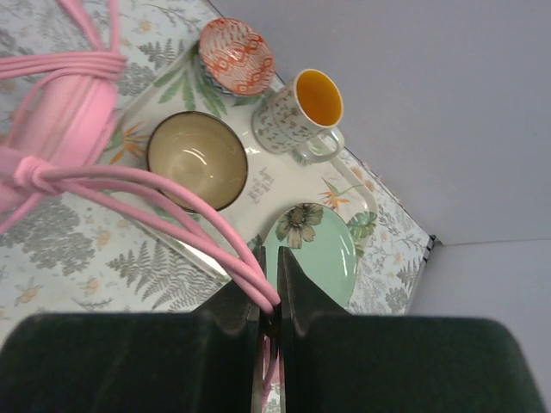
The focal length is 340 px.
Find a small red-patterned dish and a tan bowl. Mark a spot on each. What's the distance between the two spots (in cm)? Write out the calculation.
Small red-patterned dish: at (237, 56), depth ≈ 53.0 cm
Tan bowl: at (196, 159), depth ≈ 47.1 cm
Difference across the image ≈ 17.9 cm
Depth difference = 53.0 - 47.1 = 5.9 cm
Distance = sqrt(difference across the image^2 + depth difference^2) = sqrt(17.9^2 + 5.9^2) = 18.8 cm
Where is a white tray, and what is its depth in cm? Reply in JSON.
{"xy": [263, 185], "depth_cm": 54.0}
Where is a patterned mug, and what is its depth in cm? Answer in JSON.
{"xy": [301, 116], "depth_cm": 45.0}
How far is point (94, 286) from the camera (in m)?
0.404
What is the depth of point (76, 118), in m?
0.235
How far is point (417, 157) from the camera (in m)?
0.621
